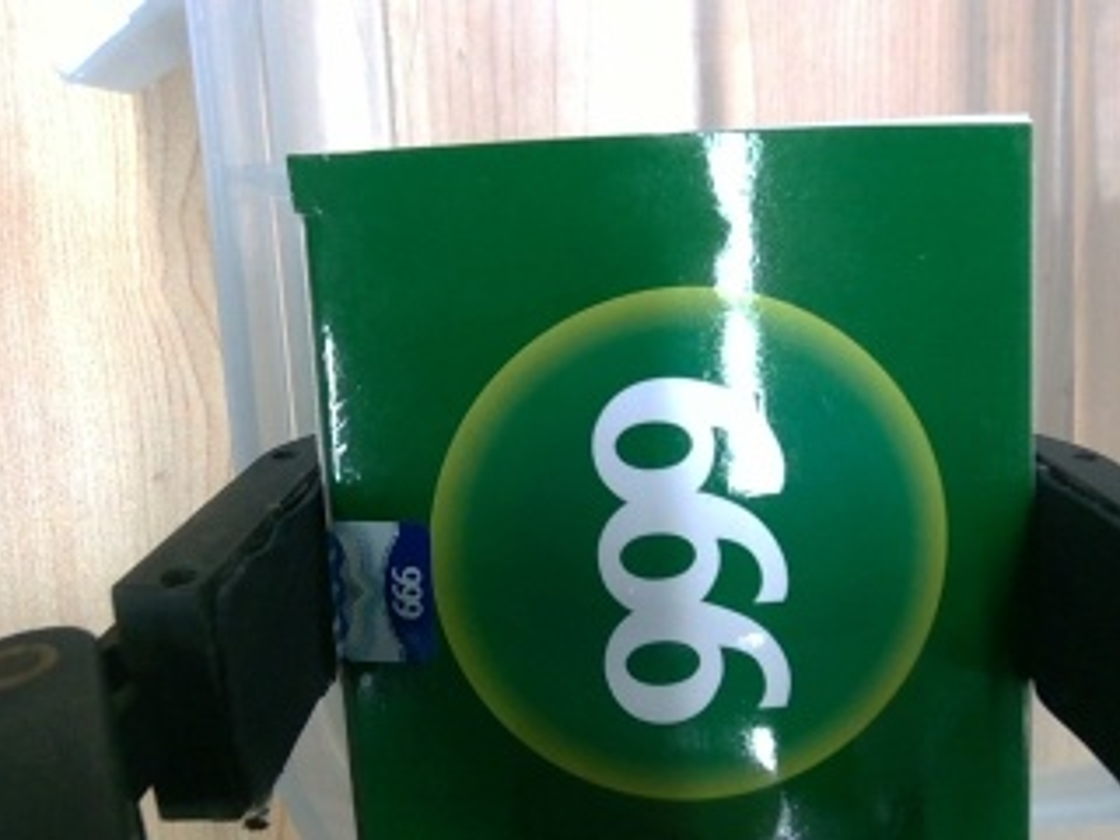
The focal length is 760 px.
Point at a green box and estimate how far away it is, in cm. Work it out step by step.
Pixel: (670, 341)
Edges: (330, 481), (1030, 481)
Size in the image = 1030 - 330 = 700 px
Real size ≈ 7.0 cm
Depth = focal length × real size / size in the image = 760 × 7.0 / 700 = 7.6 cm
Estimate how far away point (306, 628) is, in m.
0.07
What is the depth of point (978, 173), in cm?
7.0
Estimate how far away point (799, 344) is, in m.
0.07
